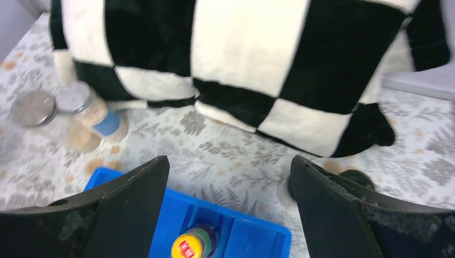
How long is a straight line from the fingertips to the bottle located at (35, 115) (millimeters)?
=> 376
how much further forward from the gripper tips to the blue divided plastic tray located at (253, 237)
Use millimeters.
=> 41
Does the blue divided plastic tray located at (253, 237) appear on the left or right relative to the tool tip?
=> right
